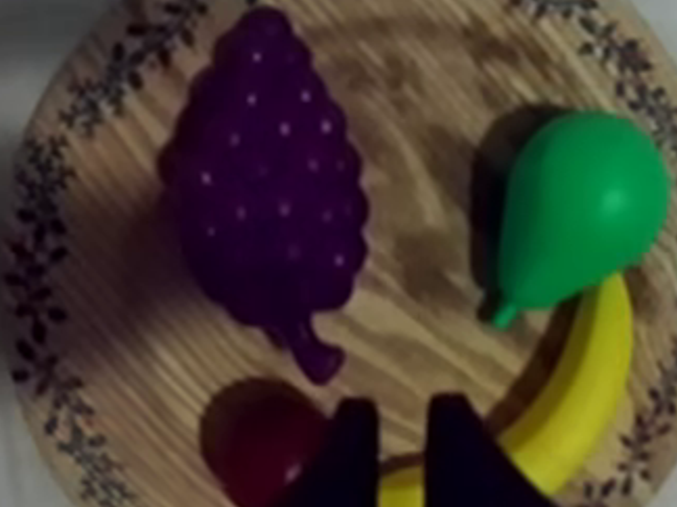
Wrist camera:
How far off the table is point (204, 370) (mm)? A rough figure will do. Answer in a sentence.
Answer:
Measured up from the table, point (204, 370) is at 0 millimeters.
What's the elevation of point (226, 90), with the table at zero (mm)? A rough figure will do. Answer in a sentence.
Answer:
Relative to the table, the height of point (226, 90) is 39 millimeters.
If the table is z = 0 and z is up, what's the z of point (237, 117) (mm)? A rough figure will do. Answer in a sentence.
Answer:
Point (237, 117) is 44 millimeters above the table.
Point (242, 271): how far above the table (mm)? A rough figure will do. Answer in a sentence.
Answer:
Point (242, 271) is 48 millimeters above the table.
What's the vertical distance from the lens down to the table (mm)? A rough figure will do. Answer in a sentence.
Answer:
The lens's height over the table is 328 millimeters.
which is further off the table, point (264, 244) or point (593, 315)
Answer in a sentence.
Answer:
Of point (264, 244) and point (593, 315), point (264, 244) is higher.
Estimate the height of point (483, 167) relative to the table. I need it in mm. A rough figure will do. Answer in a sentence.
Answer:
Point (483, 167) is 0 millimeters above the table.
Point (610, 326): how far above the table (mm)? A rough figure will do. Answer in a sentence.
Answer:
Point (610, 326) is 31 millimeters above the table.
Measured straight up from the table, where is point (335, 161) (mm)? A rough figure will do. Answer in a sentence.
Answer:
Relative to the table, the height of point (335, 161) is 46 millimeters.
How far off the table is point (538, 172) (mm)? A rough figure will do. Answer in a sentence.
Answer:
Relative to the table, the height of point (538, 172) is 45 millimeters.
